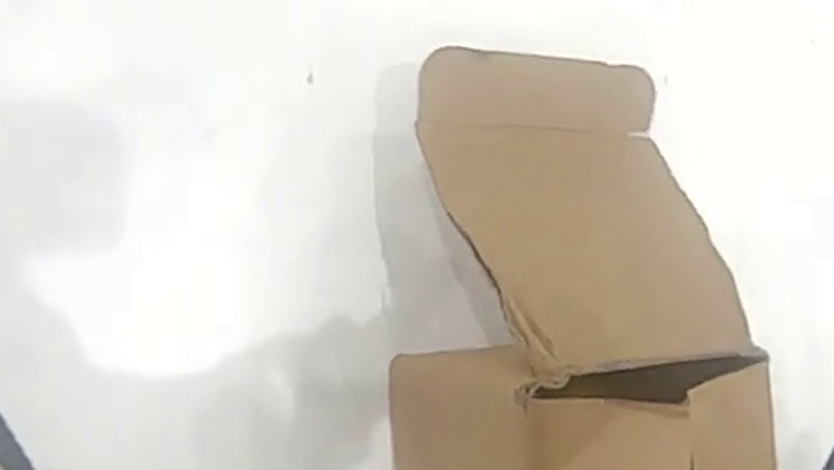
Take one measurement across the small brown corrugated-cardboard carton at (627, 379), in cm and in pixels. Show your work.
True span: about 10.5 cm
Edge pixels: (390, 397), (767, 369)
Apparent span = sqrt((767 - 390)^2 + (397 - 369)^2) = 378 px
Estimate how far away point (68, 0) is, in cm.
19.9
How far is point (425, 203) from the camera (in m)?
0.244
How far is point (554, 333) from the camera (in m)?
0.184
